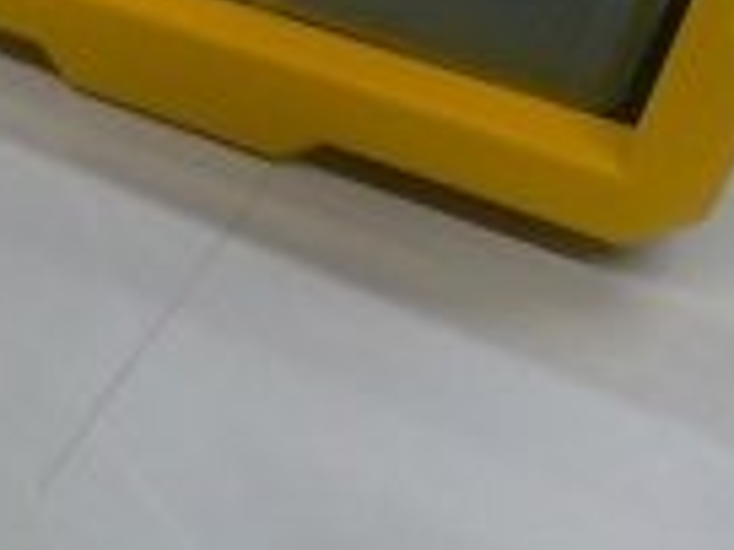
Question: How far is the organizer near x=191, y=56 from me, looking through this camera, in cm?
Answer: 23.1

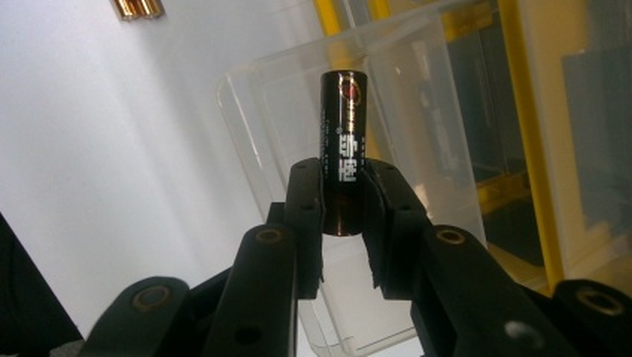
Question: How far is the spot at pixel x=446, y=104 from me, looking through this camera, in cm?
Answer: 19.4

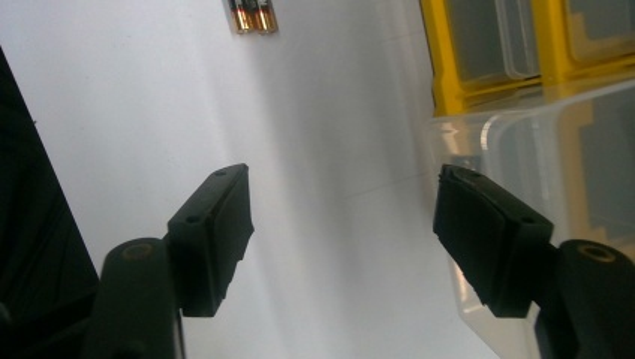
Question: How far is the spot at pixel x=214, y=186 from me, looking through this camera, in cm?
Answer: 8.9

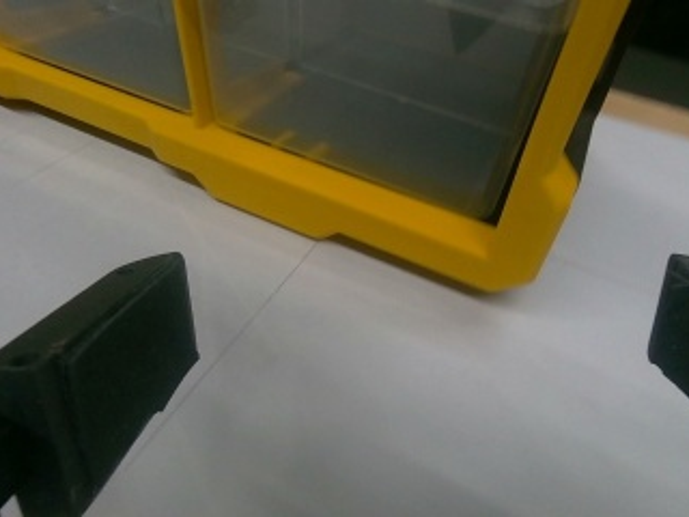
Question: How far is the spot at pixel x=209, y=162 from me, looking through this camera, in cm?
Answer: 18.1

